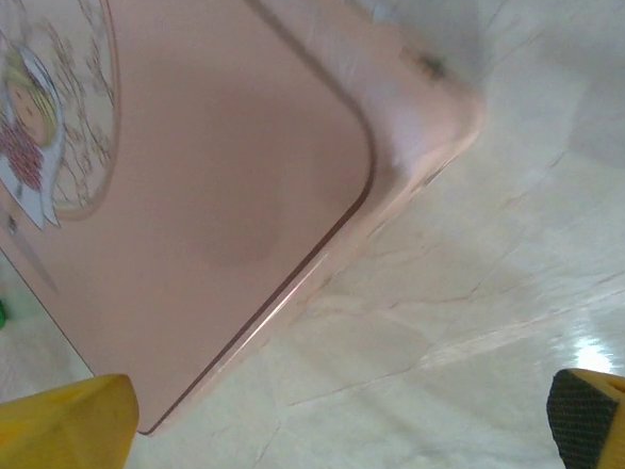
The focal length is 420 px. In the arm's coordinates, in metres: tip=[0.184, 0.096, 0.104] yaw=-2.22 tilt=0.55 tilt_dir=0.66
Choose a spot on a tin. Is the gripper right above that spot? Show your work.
Tin: at (213, 194)
Where the gripper would land: (457, 260)
Offset right in the image: about -0.045 m
Offset up in the image: about 0.039 m
Image right, in the arm's axes = (cos(yaw), sin(yaw)) = (cos(-2.22), sin(-2.22)) = (-0.605, -0.797)
Image up, in the arm's axes = (-sin(yaw), cos(yaw)) = (0.797, -0.605)
Move = offset right * image right + offset up * image up = -0.045 * (-0.605, -0.797) + 0.039 * (0.797, -0.605) = (0.058, 0.012) m
Goal = tip + move = (0.184, 0.096) + (0.058, 0.012) = (0.242, 0.108) m
Length of the move = sqrt(0.058^2 + 0.012^2) = 0.059 m
Lined up (within 0.02 m)? 0.059 >= 0.02, so no
